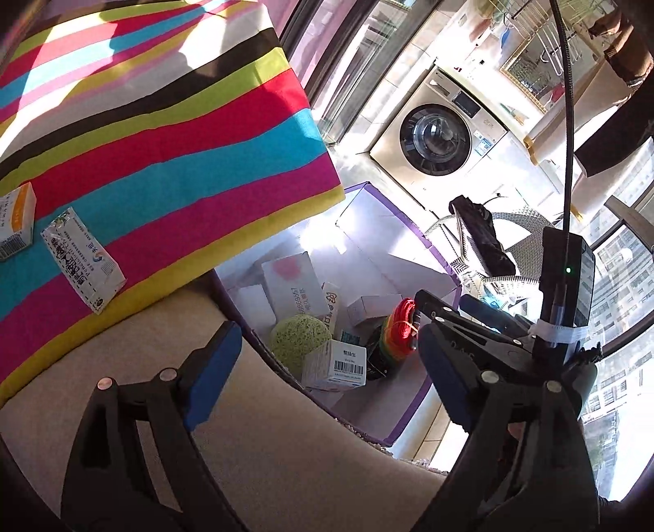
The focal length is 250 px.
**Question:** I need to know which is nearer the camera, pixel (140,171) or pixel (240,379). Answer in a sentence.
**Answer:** From the camera's viewpoint, the closer of pixel (140,171) and pixel (240,379) is pixel (240,379).

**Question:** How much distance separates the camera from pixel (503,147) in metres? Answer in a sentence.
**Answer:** Pixel (503,147) sits 1.161 m from the camera.

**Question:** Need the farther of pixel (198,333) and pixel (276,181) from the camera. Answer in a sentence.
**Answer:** For pixel (198,333) versus pixel (276,181), the deeper object is pixel (276,181).

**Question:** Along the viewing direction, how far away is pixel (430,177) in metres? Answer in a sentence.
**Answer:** The estimated depth of pixel (430,177) from the camera is 1.510 m.

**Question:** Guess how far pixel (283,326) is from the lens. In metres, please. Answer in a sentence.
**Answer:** Pixel (283,326) is at a depth of 0.265 m.

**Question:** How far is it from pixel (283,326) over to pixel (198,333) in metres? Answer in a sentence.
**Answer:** Pixel (283,326) and pixel (198,333) are 0.130 m apart.

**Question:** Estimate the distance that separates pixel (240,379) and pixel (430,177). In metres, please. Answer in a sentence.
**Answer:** Measured in 3D, the distance from pixel (240,379) to pixel (430,177) is 1.661 m.

